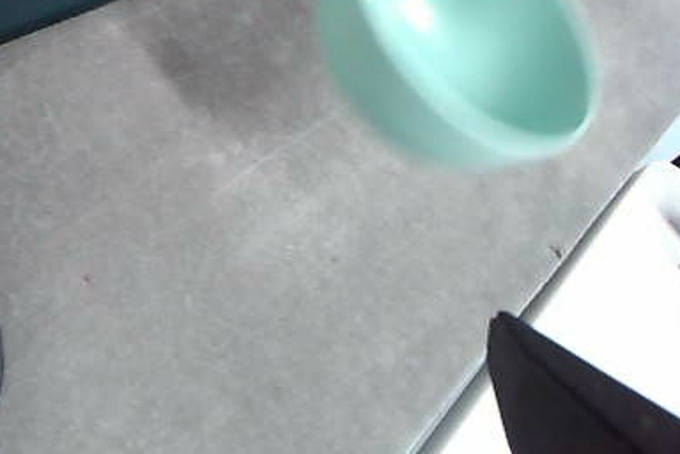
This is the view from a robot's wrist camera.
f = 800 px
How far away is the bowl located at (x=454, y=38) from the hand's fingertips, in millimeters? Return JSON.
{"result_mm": 271}
